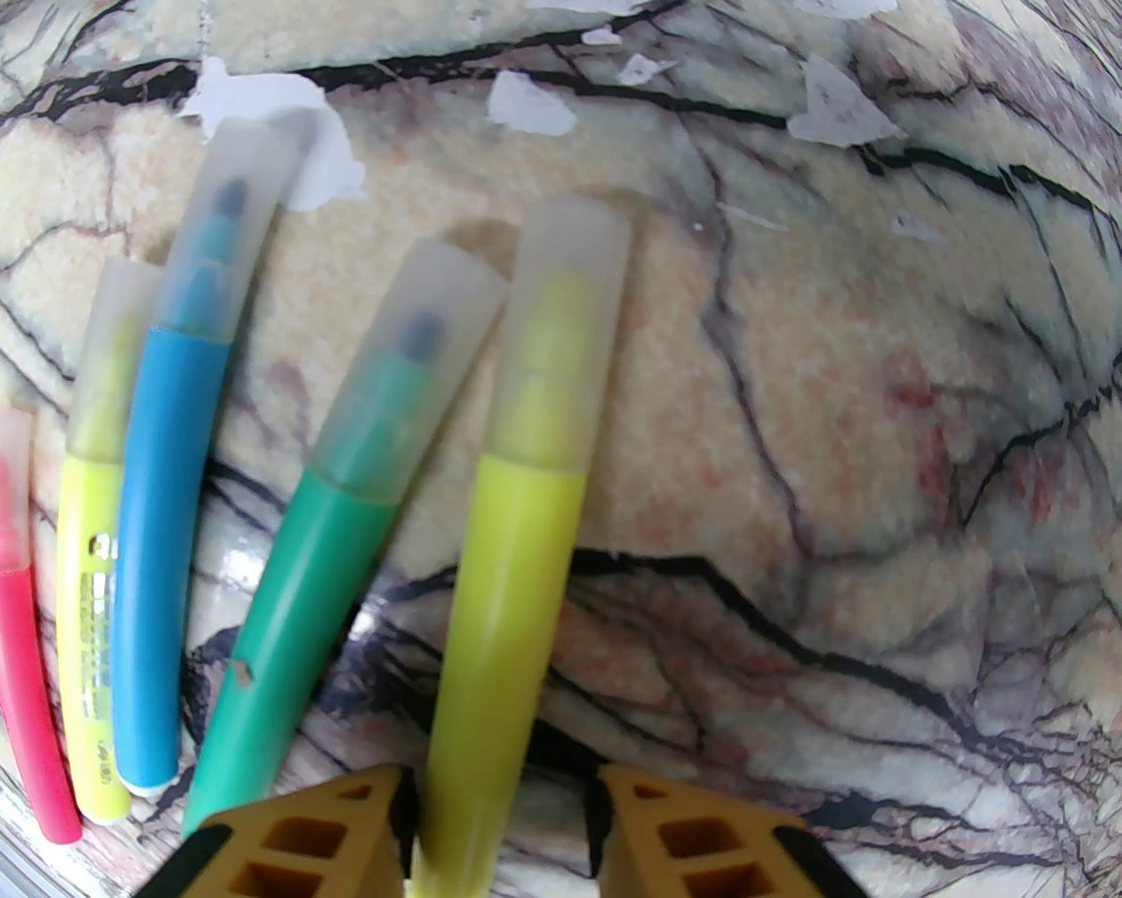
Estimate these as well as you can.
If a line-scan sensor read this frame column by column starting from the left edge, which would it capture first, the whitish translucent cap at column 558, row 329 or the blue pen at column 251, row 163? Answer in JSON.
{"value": "the blue pen"}
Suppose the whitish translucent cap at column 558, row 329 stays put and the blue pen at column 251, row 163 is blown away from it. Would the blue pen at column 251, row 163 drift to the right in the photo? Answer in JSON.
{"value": "no"}
